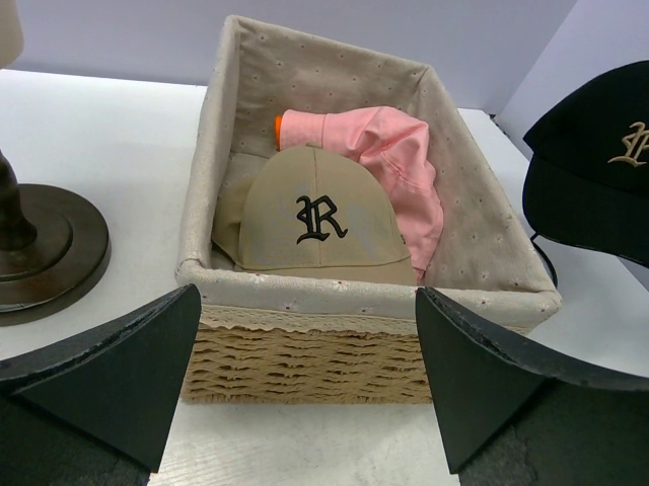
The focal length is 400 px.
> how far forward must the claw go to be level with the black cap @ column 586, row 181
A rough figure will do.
About 9 in, forward only.
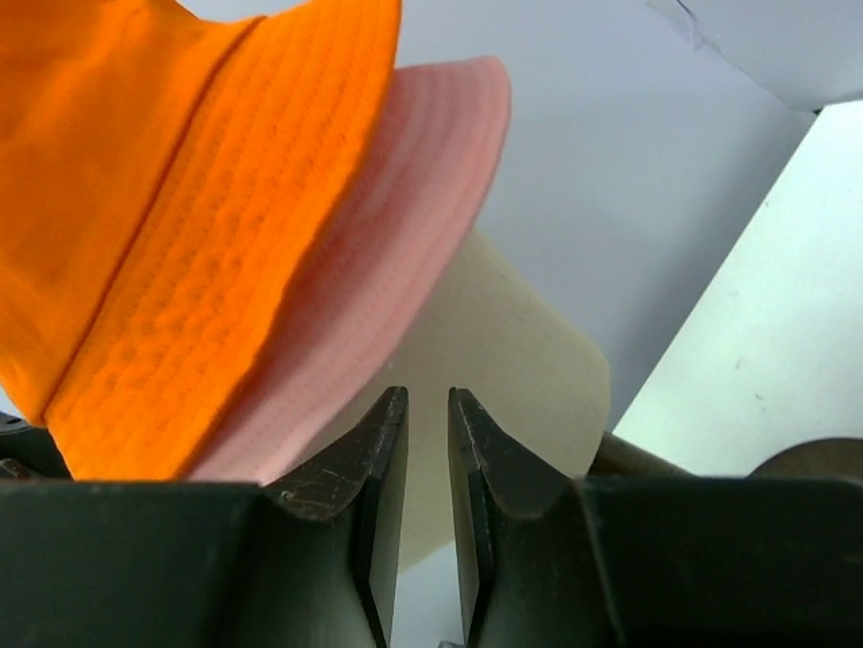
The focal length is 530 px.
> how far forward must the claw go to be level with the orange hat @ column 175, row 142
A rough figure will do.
About 3 in, forward only.
